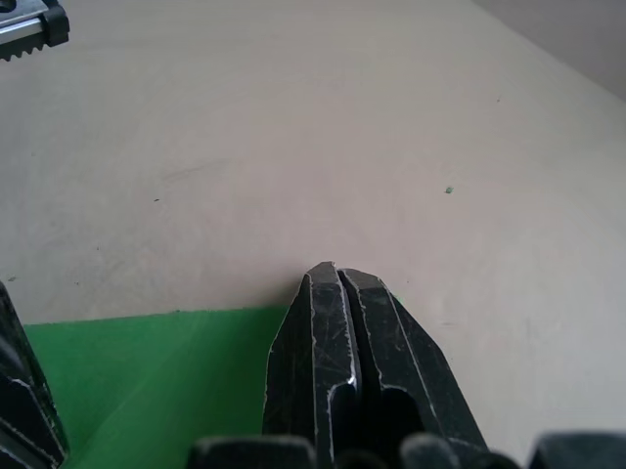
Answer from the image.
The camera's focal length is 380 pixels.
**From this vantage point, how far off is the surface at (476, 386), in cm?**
about 9.2 cm

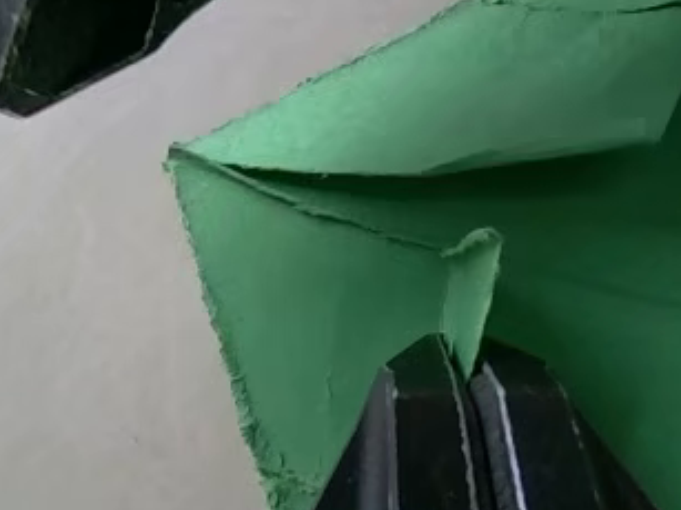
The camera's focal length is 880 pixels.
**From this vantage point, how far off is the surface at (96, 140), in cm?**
about 14.1 cm

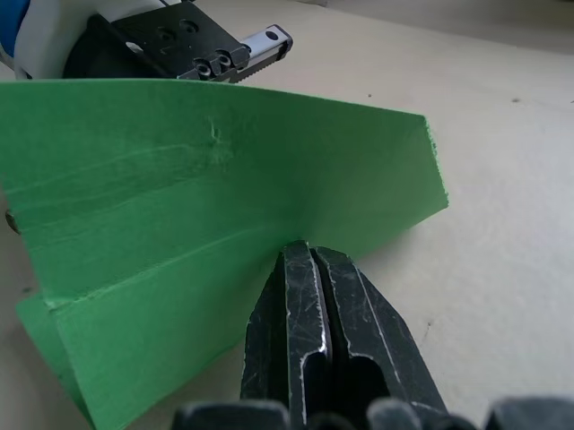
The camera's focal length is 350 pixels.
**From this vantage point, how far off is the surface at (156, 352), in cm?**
about 8.6 cm

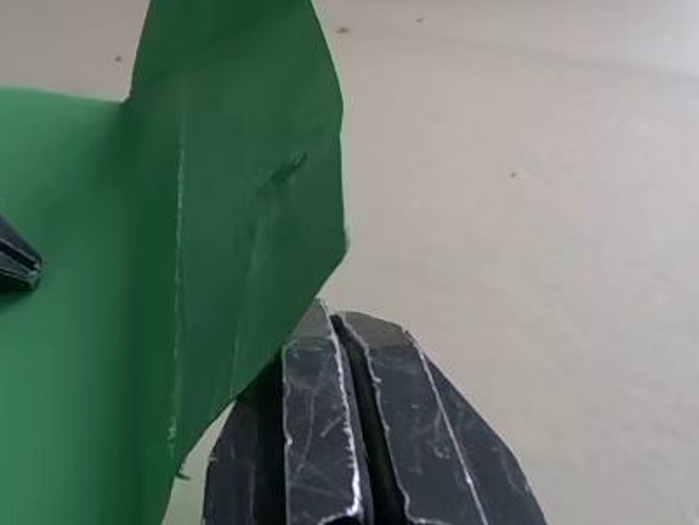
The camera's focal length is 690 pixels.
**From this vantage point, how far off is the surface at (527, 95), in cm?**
about 18.9 cm

